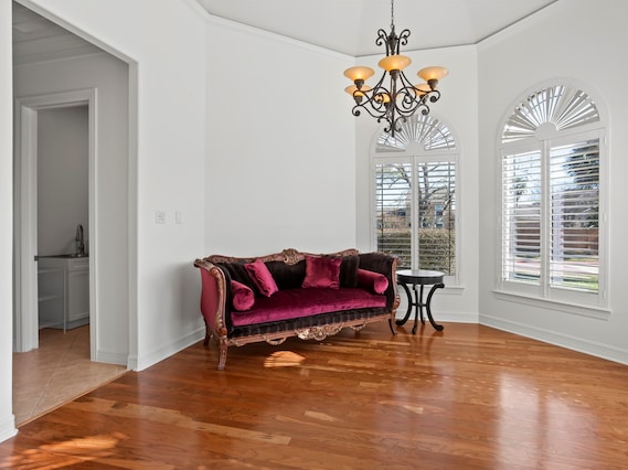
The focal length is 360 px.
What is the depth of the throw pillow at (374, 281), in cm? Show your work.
Edges: (356, 278), (388, 286)
True size ≈ 36.2 cm
Apparent size = √((388 - 356)² + (286 - 278)²) = 33 px
Distance = focal length · true size / apparent size = 360 · 36.2 / 33 = 394.9 cm
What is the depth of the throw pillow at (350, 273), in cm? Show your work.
Edges: (350, 254), (347, 287)
True size ≈ 38.9 cm
Apparent size = √((350 - 347)² + (287 - 254)²) = 33 px
Distance = focal length · true size / apparent size = 360 · 38.9 / 33 = 424.4 cm
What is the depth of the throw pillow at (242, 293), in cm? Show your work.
Edges: (236, 281), (236, 311)
True size ≈ 26.2 cm
Apparent size = 311 - 281 = 30 px
Distance = focal length · true size / apparent size = 360 · 26.2 / 30 = 314.4 cm
